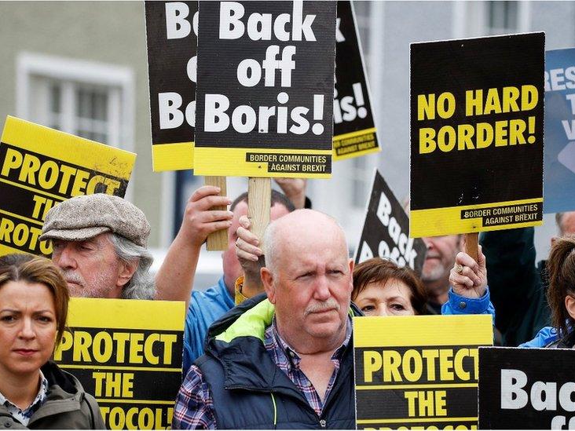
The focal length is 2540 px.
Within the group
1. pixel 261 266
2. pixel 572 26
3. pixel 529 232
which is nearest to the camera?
pixel 261 266

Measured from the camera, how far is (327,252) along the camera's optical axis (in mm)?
8674

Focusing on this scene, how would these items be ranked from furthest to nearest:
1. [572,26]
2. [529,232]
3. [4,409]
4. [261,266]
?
[572,26], [529,232], [261,266], [4,409]

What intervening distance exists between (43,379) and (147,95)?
2151 cm

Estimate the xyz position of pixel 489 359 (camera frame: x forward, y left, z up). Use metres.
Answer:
(8.35, -0.66, -0.47)

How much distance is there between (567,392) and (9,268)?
186 cm

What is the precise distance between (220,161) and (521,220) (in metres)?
1.26

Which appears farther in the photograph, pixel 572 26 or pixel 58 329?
pixel 572 26

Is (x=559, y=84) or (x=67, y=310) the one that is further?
(x=559, y=84)

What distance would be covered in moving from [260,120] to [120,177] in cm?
93

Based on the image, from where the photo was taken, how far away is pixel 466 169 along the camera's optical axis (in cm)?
951

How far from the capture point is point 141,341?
365 inches

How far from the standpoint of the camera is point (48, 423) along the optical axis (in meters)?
7.95

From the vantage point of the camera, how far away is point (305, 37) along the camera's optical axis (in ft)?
33.3

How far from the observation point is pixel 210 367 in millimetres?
8657

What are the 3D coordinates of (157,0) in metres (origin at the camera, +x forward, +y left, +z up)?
(10.91, 0.56, 0.92)

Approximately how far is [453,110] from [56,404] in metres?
2.21

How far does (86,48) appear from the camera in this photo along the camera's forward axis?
29452 mm

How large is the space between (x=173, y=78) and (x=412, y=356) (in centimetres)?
257

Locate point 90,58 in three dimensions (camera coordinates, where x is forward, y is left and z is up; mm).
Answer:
(29614, 2289, 1827)

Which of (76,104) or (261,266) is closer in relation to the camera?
(261,266)

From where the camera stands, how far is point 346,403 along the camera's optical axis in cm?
872

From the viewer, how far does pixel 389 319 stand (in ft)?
28.9
